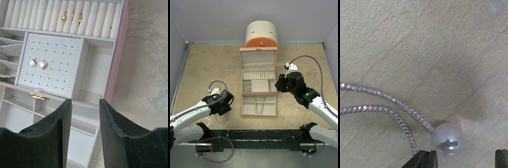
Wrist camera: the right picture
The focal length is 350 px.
1. How far does the surface at (430,46) lie from the point of view of this shot?
A. 572 millimetres
B. 149 millimetres
C. 76 millimetres
D. 293 millimetres
B.
2. Find the depth of the surface at (380,143).
A. 97 millimetres
B. 167 millimetres
B.
3. From the viewpoint of this shot, is the surface at (367,31) under 200 millimetres away?
A. No
B. Yes
B.
4. i need the depth for the surface at (345,34)
A. 91 millimetres
B. 239 millimetres
C. 147 millimetres
C.
5. Estimate how far from the lens the surface at (441,122) is.
A. 163 millimetres
B. 42 millimetres
C. 83 millimetres
A.
6. Where along the depth axis is the surface at (470,98), counting from the camera?
A. 447 millimetres
B. 316 millimetres
C. 159 millimetres
D. 224 millimetres
C.
